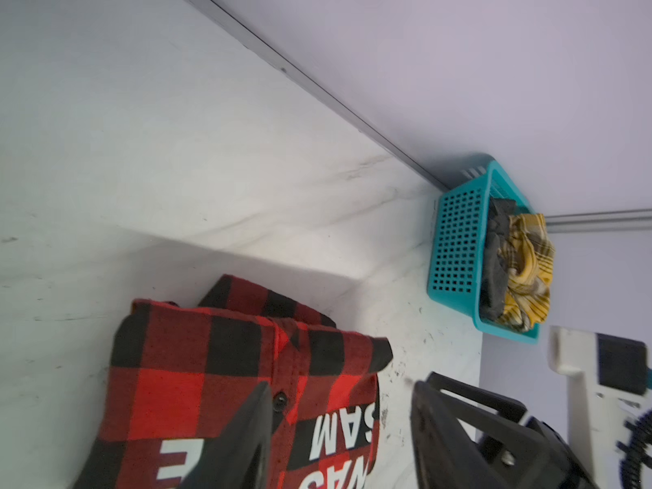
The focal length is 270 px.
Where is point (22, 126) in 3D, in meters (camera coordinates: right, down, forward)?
(-0.204, -0.074, 0.200)

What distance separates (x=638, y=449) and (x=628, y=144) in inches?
15.49

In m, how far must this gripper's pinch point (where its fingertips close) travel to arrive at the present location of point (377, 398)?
0.254

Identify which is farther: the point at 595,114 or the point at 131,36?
the point at 595,114

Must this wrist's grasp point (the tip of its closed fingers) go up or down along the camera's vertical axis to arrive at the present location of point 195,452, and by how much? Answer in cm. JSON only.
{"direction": "down", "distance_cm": 8.4}

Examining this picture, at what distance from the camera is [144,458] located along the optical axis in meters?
0.184

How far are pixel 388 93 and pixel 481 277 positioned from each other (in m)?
0.288

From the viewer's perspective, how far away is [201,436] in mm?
200

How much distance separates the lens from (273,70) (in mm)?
314

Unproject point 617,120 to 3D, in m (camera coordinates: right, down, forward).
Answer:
(0.367, -0.146, 0.315)

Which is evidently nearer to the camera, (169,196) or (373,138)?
(169,196)

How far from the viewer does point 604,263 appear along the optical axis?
1.788 feet

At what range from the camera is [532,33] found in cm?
24.2

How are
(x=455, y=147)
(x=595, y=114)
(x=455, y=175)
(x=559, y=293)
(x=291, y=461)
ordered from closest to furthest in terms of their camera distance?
(x=291, y=461), (x=595, y=114), (x=455, y=147), (x=455, y=175), (x=559, y=293)

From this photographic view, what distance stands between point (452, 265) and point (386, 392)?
217 mm

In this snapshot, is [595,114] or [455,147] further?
[455,147]

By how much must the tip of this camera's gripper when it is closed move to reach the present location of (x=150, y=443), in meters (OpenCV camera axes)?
(-0.117, 0.069, 0.091)

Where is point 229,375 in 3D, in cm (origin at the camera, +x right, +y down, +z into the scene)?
(-7.1, 9.1, 21.2)

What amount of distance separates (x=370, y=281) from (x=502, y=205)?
0.912 ft

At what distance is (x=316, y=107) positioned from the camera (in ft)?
1.139

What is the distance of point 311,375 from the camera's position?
9.73 inches

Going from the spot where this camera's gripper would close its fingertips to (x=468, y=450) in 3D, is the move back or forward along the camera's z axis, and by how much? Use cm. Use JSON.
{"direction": "back", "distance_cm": 3.2}

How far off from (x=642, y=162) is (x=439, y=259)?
32.4 cm

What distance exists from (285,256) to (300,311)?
0.198 feet

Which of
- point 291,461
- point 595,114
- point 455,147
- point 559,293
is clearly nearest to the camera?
point 291,461

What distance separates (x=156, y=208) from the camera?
0.807 feet

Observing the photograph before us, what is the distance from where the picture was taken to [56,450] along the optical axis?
0.687 feet
